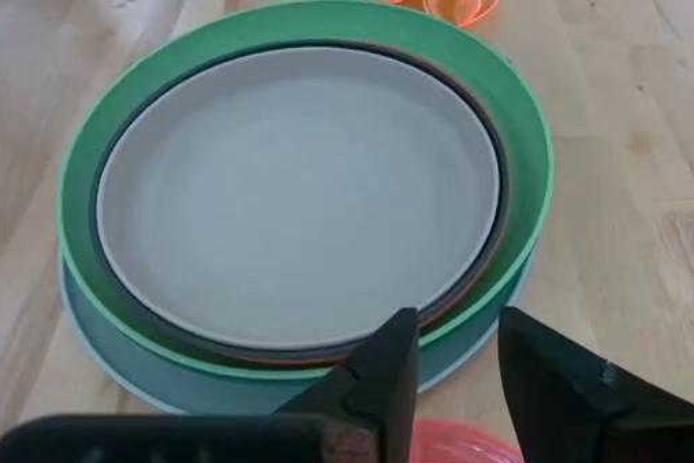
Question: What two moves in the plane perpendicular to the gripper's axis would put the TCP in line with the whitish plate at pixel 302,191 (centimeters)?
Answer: left by 6.8 cm, up by 0.3 cm

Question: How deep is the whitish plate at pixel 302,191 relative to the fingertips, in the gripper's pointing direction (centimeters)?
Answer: 12.9 cm

